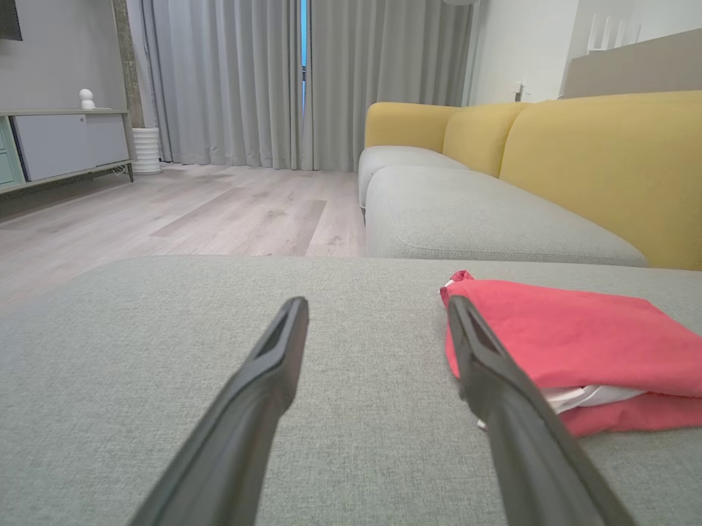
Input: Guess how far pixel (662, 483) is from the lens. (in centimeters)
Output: 18.0
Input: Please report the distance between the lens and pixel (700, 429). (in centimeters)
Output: 21.0
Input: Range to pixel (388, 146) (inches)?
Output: 106.5
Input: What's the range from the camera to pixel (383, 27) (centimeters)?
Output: 321.8
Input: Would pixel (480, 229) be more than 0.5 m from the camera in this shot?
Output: Yes.
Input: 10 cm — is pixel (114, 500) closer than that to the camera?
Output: No.
